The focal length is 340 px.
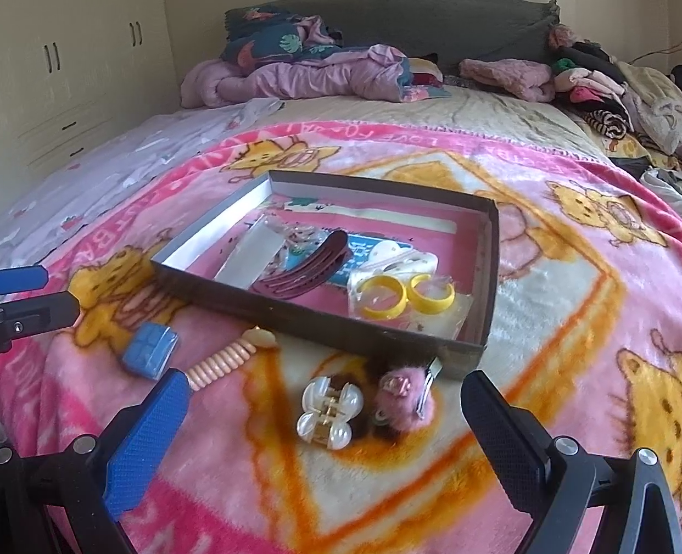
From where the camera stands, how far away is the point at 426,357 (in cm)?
21.6

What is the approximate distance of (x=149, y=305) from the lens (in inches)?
11.79

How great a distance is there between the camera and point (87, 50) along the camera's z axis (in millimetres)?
1428

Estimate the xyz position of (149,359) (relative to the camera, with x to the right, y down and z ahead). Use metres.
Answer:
(-0.146, 0.063, 0.222)

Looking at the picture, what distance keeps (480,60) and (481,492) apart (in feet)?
6.66

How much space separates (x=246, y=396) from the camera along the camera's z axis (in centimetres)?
22.0

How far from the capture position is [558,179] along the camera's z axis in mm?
507

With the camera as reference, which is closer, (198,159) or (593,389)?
(593,389)

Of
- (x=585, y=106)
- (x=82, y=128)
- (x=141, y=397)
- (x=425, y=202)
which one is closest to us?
(x=141, y=397)

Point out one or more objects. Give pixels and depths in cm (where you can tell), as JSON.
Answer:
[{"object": "peach spiral hair tie", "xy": [223, 359]}, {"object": "shallow dark box", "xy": [490, 271]}, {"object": "maroon hair clip", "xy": [305, 268], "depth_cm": 31.2}, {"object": "pink pompom clip", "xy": [402, 389], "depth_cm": 18.6}, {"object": "clear bag", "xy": [404, 294]}, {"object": "blue block", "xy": [149, 351], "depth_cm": 22.6}]

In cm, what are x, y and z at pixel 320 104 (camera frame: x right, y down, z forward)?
(-6.9, -64.7, 114.4)

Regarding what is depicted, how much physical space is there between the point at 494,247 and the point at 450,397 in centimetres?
15.3

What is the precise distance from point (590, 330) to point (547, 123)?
100.5 centimetres

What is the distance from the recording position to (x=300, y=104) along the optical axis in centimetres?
117.1

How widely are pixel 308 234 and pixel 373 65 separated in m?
1.11

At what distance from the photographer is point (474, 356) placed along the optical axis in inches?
7.89

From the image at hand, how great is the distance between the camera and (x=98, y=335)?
264mm

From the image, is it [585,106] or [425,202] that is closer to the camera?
[425,202]
